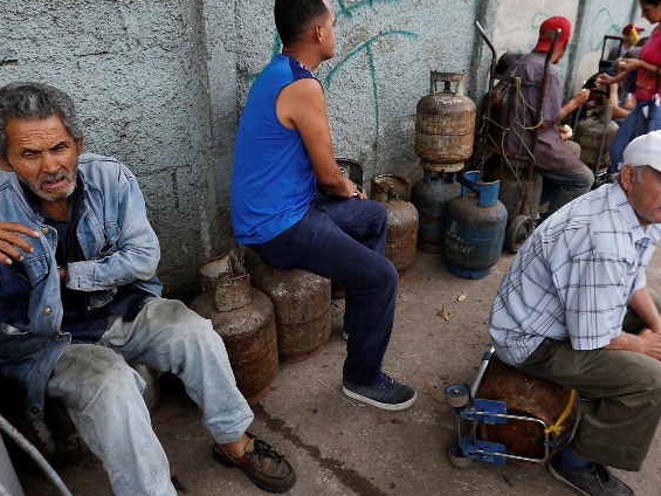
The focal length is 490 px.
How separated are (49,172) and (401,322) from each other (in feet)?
8.51

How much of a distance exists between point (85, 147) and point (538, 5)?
644 centimetres

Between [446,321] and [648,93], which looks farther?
[648,93]

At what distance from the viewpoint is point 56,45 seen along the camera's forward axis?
2432 mm

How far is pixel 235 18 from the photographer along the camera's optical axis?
124 inches

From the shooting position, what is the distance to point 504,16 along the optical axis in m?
5.98

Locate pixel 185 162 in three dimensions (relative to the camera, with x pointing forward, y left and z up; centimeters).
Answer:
(313, 93, 55)

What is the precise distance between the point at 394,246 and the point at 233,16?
205 cm

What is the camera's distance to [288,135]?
2590 mm

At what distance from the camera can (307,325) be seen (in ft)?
10.3

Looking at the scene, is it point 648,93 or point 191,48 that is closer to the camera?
point 191,48

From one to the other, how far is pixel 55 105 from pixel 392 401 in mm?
2286

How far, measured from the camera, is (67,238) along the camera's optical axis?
2198mm

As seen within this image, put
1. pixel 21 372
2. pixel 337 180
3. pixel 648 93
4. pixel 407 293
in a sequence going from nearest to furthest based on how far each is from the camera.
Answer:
pixel 21 372 → pixel 337 180 → pixel 407 293 → pixel 648 93

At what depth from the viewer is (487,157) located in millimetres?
4729

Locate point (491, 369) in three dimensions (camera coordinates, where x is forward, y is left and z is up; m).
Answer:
(2.47, -0.83, -0.62)

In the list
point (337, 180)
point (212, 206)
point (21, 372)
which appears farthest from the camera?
point (212, 206)

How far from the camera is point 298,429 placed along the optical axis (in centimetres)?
277

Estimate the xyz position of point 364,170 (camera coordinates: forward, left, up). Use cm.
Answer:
(463, -33, 74)

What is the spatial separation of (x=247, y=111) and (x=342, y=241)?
0.87 meters

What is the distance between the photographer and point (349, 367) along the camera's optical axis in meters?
2.94

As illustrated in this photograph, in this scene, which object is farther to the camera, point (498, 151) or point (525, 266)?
point (498, 151)

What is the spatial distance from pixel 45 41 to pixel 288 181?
1360 millimetres
